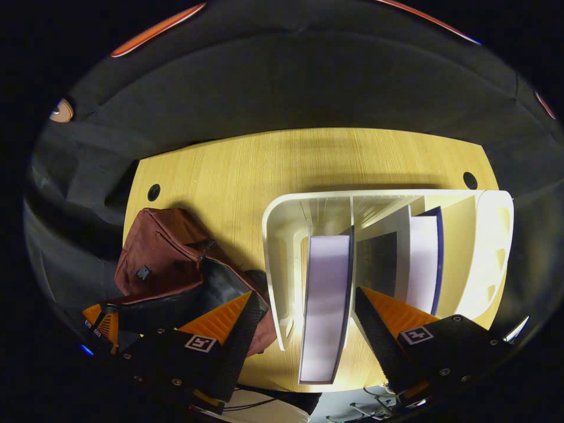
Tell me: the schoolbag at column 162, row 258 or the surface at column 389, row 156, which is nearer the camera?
The schoolbag at column 162, row 258.
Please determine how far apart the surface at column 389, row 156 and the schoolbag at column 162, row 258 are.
About 20.5 inches.
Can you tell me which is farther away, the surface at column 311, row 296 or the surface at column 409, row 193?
The surface at column 409, row 193.
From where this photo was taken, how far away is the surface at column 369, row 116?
About 11.4 inches.
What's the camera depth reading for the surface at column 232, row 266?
About 11.9 inches.
